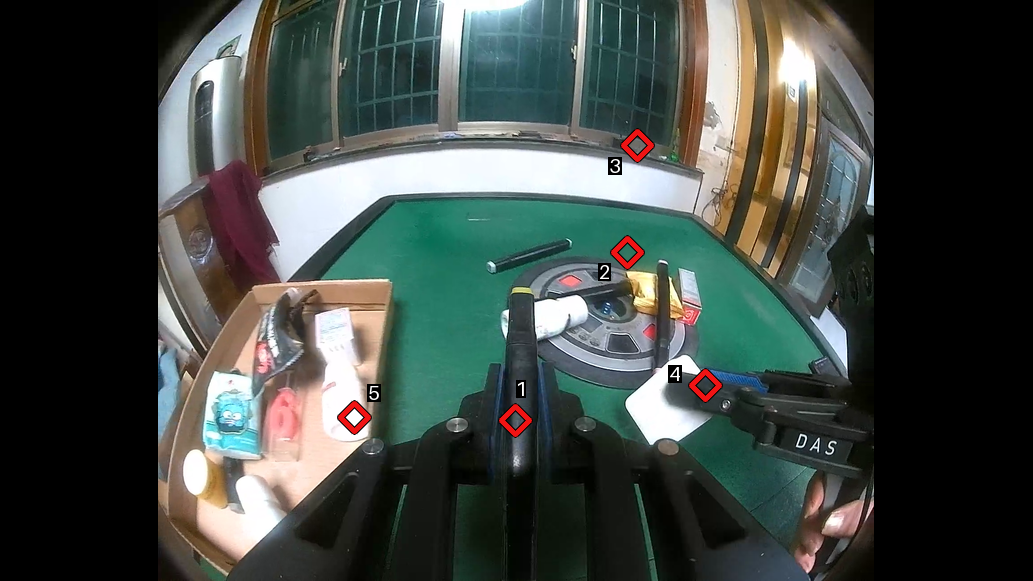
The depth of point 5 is 14.0 cm.
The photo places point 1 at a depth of 9.9 cm.
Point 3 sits 109.6 cm from the camera.
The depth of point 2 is 41.5 cm.
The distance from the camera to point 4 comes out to 11.5 cm.
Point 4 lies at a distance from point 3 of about 137.4 cm.
